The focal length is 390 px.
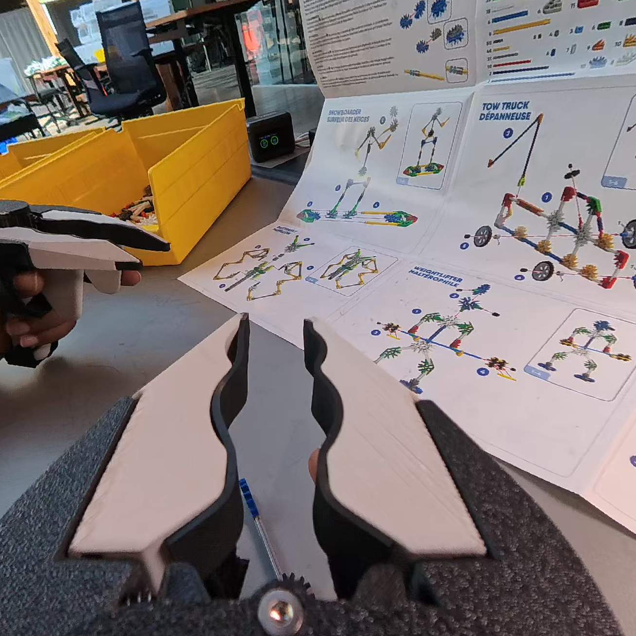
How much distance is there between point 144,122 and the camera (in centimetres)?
62.1

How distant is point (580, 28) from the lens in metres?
0.288

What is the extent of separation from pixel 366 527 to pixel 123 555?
4.0 centimetres

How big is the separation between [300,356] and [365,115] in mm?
279

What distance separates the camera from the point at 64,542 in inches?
2.21

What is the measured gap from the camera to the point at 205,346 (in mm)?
113

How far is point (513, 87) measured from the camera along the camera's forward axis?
326mm

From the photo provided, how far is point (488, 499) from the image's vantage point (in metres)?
0.072

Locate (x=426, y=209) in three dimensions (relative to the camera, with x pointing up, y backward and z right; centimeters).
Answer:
(9.6, -38.9, 9.5)

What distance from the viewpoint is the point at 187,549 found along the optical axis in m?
0.060

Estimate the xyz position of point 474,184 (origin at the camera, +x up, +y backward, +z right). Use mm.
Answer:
(108, -359, 126)

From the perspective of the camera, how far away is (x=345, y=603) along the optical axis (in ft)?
0.162

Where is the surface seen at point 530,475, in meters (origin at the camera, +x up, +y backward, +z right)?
(-0.078, -0.195, 0.102)

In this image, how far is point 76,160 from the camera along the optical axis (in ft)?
1.725
